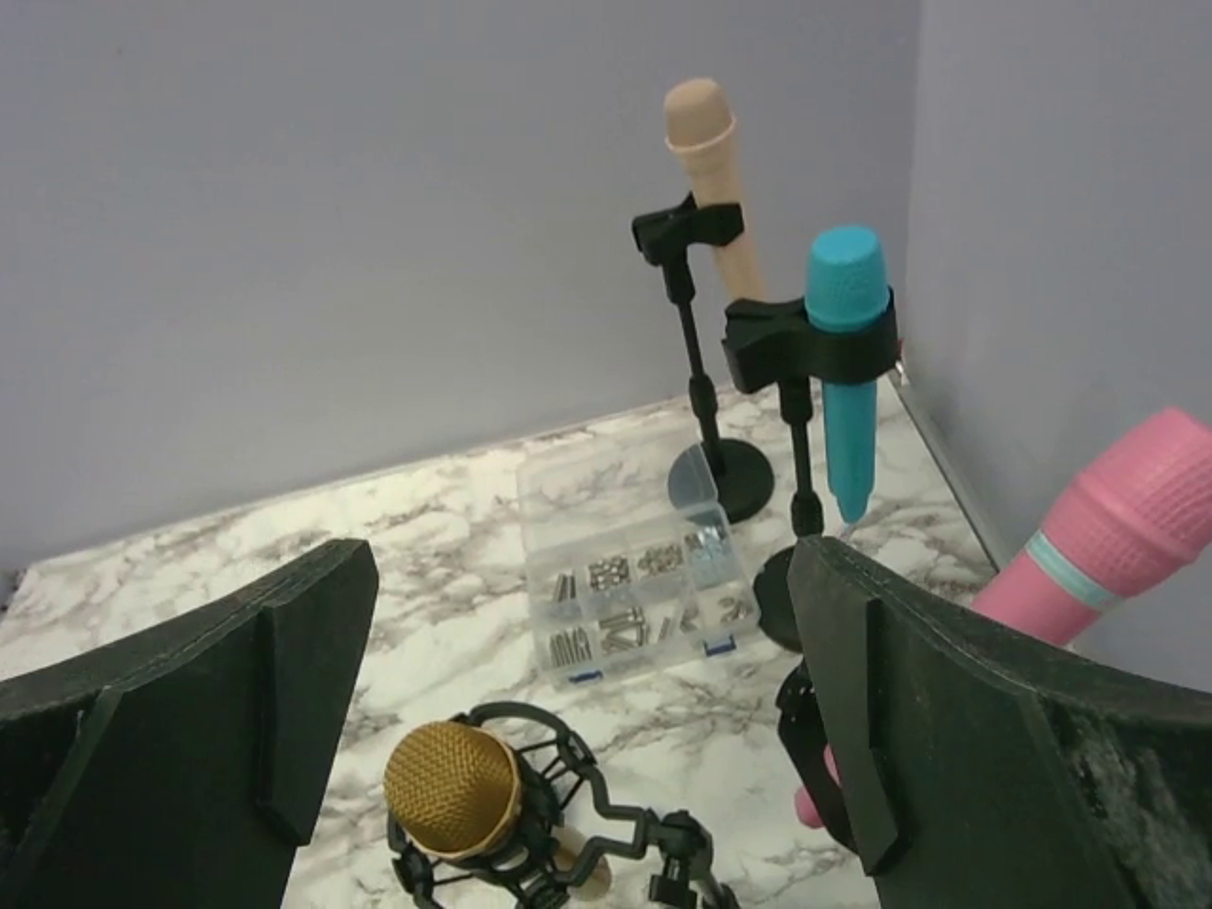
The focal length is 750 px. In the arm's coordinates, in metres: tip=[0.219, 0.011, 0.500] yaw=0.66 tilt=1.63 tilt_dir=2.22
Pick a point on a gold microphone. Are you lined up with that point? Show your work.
Gold microphone: at (451, 788)
Spot straight below the gripper: below the picture
Offset right in the picture ~ -0.087 m
Offset up in the picture ~ 0.010 m
Picture right, in the arm's axes = (cos(yaw), sin(yaw)) = (cos(0.66), sin(0.66)) = (0.790, 0.613)
Picture up, in the arm's axes = (-sin(yaw), cos(yaw)) = (-0.613, 0.790)
Move = offset right * picture right + offset up * picture up = -0.087 * (0.790, 0.613) + 0.010 * (-0.613, 0.790) = (-0.075, -0.045) m
Target = tip + move = (0.219, 0.011) + (-0.075, -0.045) = (0.144, -0.034) m
Distance to move = sqrt((-0.075)**2 + (-0.045)**2) = 0.087 m
Lined up (within 0.02 m)? 0.087 >= 0.02, so no
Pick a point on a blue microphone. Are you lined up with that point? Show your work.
Blue microphone: at (847, 281)
Spot straight below the gripper: below the picture
Offset right in the picture ~ 0.107 m
Offset up in the picture ~ 0.249 m
Picture right, in the arm's axes = (cos(yaw), sin(yaw)) = (cos(0.66), sin(0.66)) = (0.790, 0.613)
Picture up, in the arm's axes = (-sin(yaw), cos(yaw)) = (-0.613, 0.790)
Move = offset right * picture right + offset up * picture up = 0.107 * (0.790, 0.613) + 0.249 * (-0.613, 0.790) = (-0.068, 0.262) m
Target = tip + move = (0.219, 0.011) + (-0.068, 0.262) = (0.151, 0.273) m
Distance to move = sqrt((-0.068)**2 + 0.262**2) = 0.271 m
Lined up (within 0.02 m)? 0.271 >= 0.02, so no
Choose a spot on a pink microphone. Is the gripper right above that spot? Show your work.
Pink microphone: at (1118, 531)
Spot straight below the gripper: below the picture
Offset right in the picture ~ 0.156 m
Offset up in the picture ~ 0.064 m
Picture right, in the arm's axes = (cos(yaw), sin(yaw)) = (cos(0.66), sin(0.66)) = (0.790, 0.613)
Picture up, in the arm's axes = (-sin(yaw), cos(yaw)) = (-0.613, 0.790)
Move = offset right * picture right + offset up * picture up = 0.156 * (0.790, 0.613) + 0.064 * (-0.613, 0.790) = (0.084, 0.146) m
Target = tip + move = (0.219, 0.011) + (0.084, 0.146) = (0.303, 0.157) m
Distance to move = sqrt(0.084**2 + 0.146**2) = 0.168 m
Lined up (within 0.02 m)? 0.168 >= 0.02, so no
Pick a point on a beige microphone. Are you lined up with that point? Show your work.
Beige microphone: at (703, 163)
Spot straight below the gripper: below the picture
Offset right in the picture ~ 0.047 m
Offset up in the picture ~ 0.421 m
Picture right, in the arm's axes = (cos(yaw), sin(yaw)) = (cos(0.66), sin(0.66)) = (0.790, 0.613)
Picture up, in the arm's axes = (-sin(yaw), cos(yaw)) = (-0.613, 0.790)
Move = offset right * picture right + offset up * picture up = 0.047 * (0.790, 0.613) + 0.421 * (-0.613, 0.790) = (-0.221, 0.361) m
Target = tip + move = (0.219, 0.011) + (-0.221, 0.361) = (-0.002, 0.372) m
Distance to move = sqrt((-0.221)**2 + 0.361**2) = 0.423 m
Lined up (within 0.02 m)? 0.423 >= 0.02, so no
